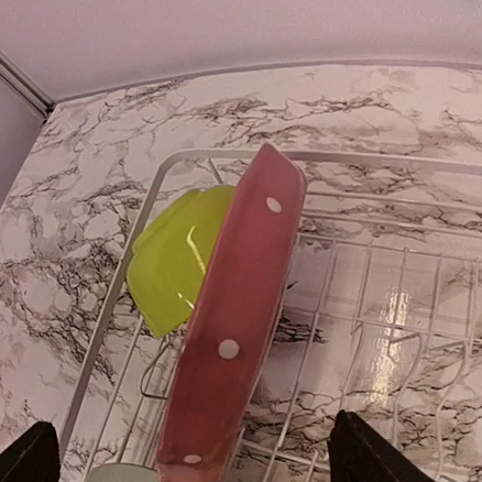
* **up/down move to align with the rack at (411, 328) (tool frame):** Down by 3.0 in.
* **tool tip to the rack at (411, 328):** 9.2 in.
